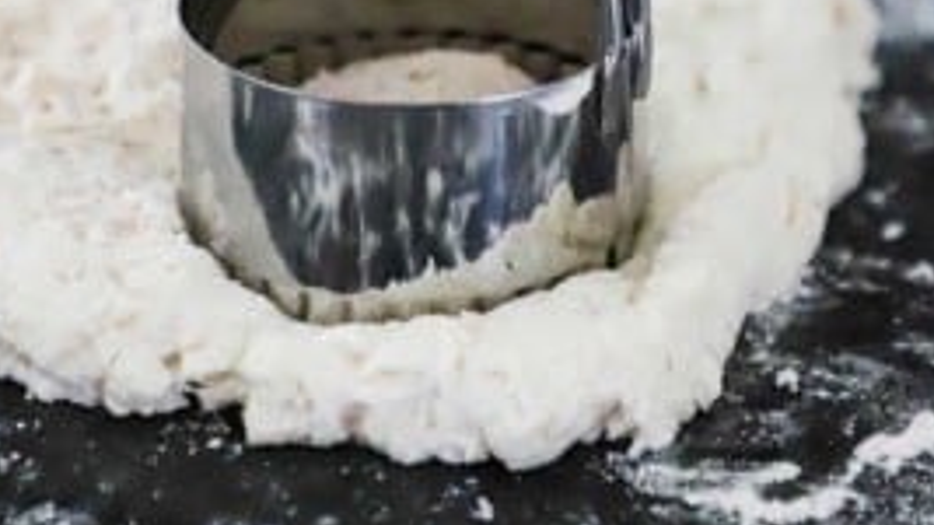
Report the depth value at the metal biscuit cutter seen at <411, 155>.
516 millimeters
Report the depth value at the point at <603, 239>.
540 millimeters
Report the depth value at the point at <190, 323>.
522 millimeters
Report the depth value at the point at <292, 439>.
516 millimeters
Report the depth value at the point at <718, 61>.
596 millimeters
